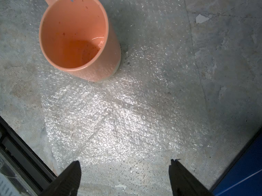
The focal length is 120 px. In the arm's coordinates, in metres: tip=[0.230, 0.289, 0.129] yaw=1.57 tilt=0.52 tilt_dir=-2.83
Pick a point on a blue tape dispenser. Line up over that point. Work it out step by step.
Blue tape dispenser: at (254, 169)
Where the gripper would land: (134, 132)
Gap right in the image ≈ 0.163 m
Gap up in the image ≈ -0.030 m
Image right, in the arm's axes = (cos(yaw), sin(yaw)) = (cos(1.57), sin(1.57)) = (0.001, 1.000)
Image up, in the arm's axes = (-sin(yaw), cos(yaw)) = (-1.000, 0.001)
Move = gap right × image right + gap up × image up = 0.163 × (0.001, 1.000) + (-0.030) × (-1.000, 0.001) = (0.030, 0.163) m
Target = tip + move = (0.230, 0.289) + (0.030, 0.163) = (0.260, 0.452) m
Distance to move = √(0.030² + 0.163²) = 0.166 m
Lined up before the move (within 0.02 m)? 0.166 ≥ 0.02, so no
